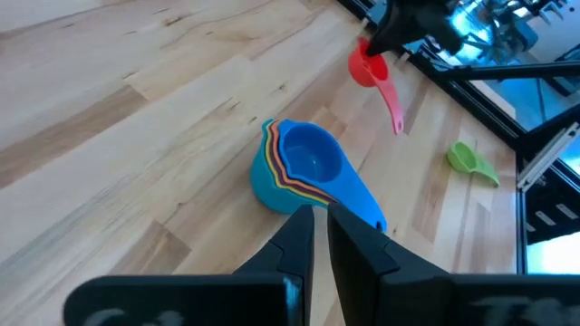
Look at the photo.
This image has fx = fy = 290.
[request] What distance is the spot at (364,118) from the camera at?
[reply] 17.4 inches
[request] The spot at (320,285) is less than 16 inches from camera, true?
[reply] yes
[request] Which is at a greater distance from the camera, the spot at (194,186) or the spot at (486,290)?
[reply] the spot at (194,186)
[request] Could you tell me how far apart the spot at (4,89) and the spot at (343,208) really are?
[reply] 12.2 inches
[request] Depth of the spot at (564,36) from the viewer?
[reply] 122.6 inches
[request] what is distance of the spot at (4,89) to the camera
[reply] 9.7 inches
